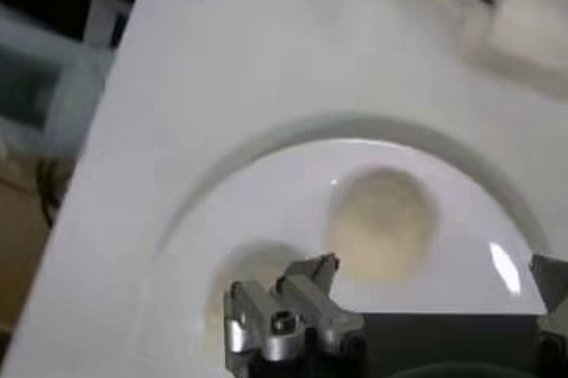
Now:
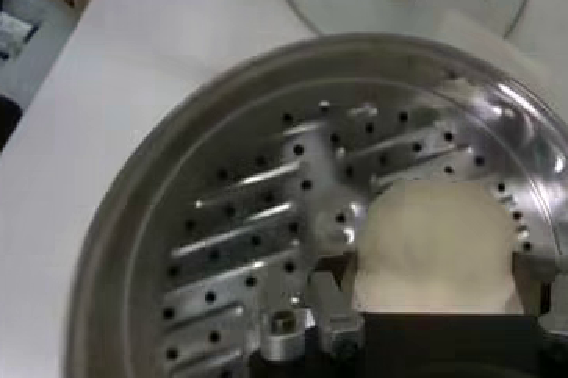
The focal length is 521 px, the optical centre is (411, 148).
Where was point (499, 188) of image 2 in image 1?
out of view
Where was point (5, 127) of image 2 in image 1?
out of view
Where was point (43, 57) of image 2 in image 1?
out of view
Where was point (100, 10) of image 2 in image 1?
out of view
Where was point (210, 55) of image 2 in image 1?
out of view
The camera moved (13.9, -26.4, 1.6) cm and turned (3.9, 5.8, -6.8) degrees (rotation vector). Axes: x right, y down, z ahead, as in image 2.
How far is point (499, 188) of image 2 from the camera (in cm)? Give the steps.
Same point in image 1: out of view, so can't triangulate
Estimated depth ≈ 34.0 cm
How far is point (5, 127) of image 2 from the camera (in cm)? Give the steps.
Same point in image 1: out of view, so can't triangulate
Estimated depth ≈ 87.6 cm
